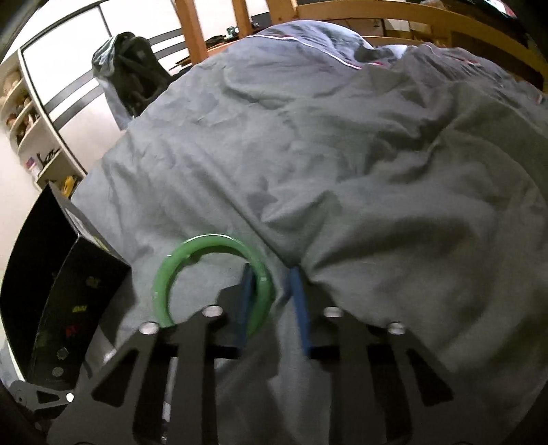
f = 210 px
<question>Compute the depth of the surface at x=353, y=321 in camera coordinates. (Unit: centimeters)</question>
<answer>7.1</answer>
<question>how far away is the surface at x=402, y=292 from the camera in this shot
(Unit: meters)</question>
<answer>0.075</answer>
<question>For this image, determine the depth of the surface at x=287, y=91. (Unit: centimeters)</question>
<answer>20.4</answer>
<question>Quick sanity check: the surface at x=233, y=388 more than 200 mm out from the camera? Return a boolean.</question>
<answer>False</answer>
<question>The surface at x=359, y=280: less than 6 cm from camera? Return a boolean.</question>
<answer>False</answer>
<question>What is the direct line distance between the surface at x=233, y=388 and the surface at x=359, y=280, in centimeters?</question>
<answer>7.9</answer>
